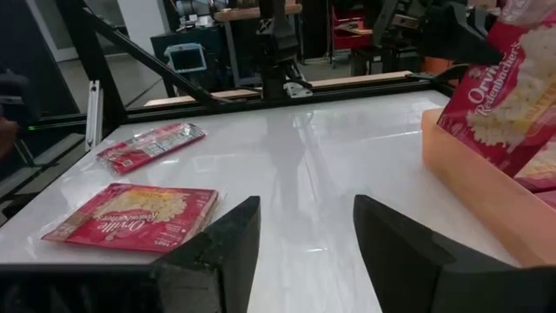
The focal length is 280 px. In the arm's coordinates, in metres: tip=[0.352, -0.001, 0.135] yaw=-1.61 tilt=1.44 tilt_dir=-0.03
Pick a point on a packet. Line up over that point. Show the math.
Packet: at (134, 152)
Where the gripper would land: below the image
Gap right in the image ≈ -0.267 m
Gap up in the image ≈ 0.323 m
Image right, in the arm's axes = (cos(yaw), sin(yaw)) = (cos(-1.61), sin(-1.61)) = (-0.039, -0.999)
Image up, in the arm's axes = (-sin(yaw), cos(yaw)) = (0.999, -0.039)
Move = gap right × image right + gap up × image up = -0.267 × (-0.039, -0.999) + 0.323 × (0.999, -0.039) = (0.333, 0.254) m
New position = tip + move = (0.352, -0.001) + (0.333, 0.254) = (0.685, 0.253) m
Length of the move = √(0.333² + 0.254²) = 0.419 m
Already lined up (within 0.02 m)? 0.419 ≥ 0.02, so no
